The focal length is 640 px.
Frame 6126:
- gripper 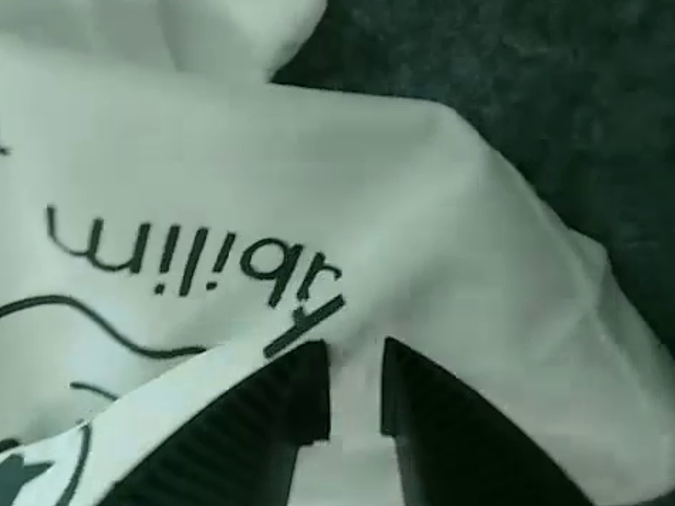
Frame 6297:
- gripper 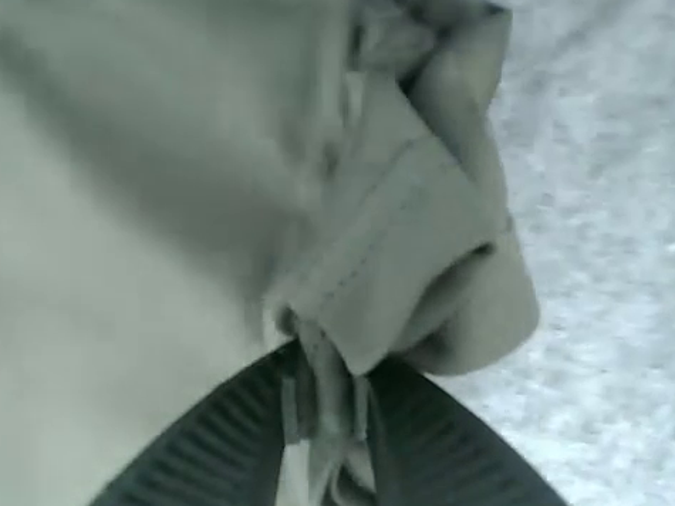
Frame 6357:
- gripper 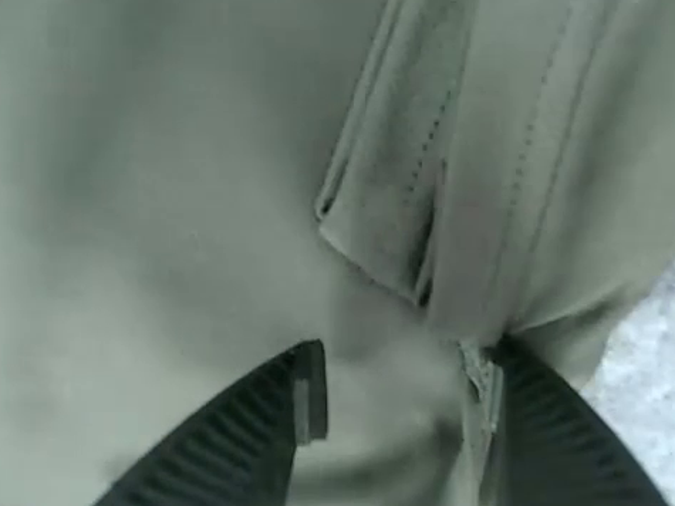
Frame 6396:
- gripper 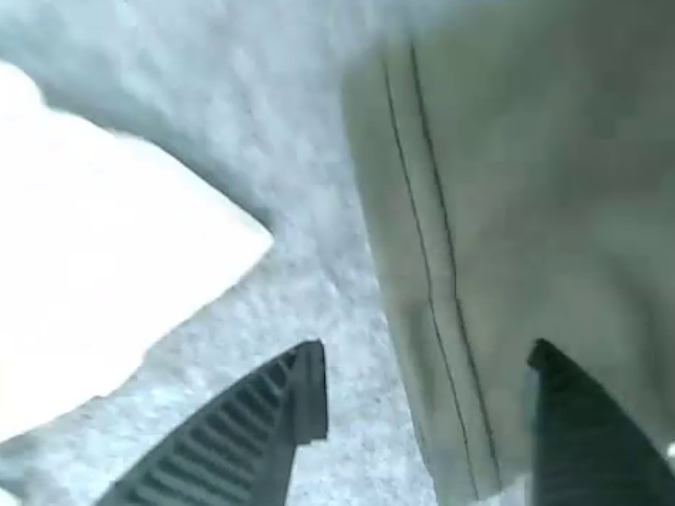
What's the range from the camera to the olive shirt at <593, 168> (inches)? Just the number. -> 5.9
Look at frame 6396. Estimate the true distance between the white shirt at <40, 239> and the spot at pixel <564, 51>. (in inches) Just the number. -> 4.6
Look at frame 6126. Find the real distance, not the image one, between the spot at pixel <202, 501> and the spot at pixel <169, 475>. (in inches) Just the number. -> 0.3
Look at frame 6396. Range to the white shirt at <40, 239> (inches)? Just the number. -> 5.5
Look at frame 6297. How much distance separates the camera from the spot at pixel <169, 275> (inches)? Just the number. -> 5.5
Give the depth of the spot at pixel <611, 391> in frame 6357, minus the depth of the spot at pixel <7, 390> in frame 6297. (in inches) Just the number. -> -0.9
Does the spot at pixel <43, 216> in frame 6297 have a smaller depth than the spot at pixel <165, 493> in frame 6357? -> No
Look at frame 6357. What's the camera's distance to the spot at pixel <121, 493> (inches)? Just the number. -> 3.5
